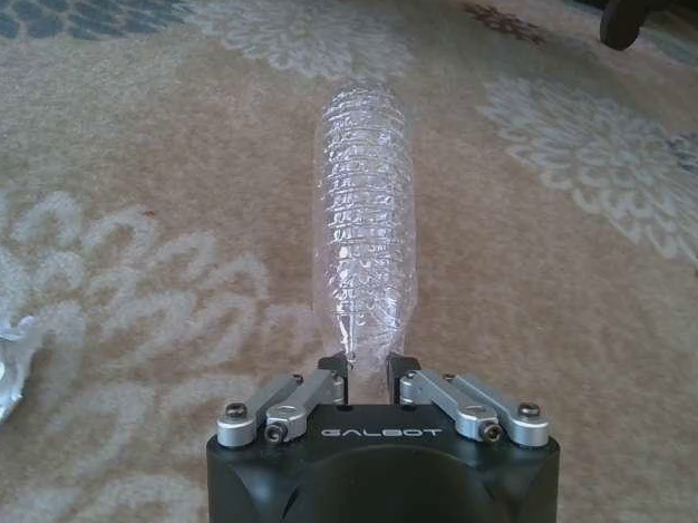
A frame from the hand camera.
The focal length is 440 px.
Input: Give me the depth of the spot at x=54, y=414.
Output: 20.2 centimeters
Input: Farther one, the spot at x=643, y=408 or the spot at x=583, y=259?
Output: the spot at x=583, y=259
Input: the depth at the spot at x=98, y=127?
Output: 35.1 centimeters
